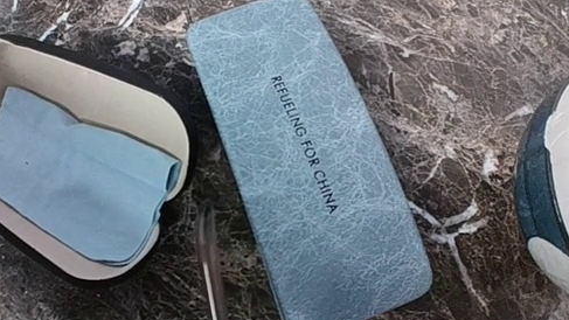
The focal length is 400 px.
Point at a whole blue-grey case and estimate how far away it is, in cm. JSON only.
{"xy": [331, 220], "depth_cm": 16.0}
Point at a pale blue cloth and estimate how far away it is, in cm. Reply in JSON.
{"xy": [90, 185], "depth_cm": 20.3}
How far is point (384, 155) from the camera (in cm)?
16.1
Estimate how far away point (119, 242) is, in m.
0.193
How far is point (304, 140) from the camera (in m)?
0.167
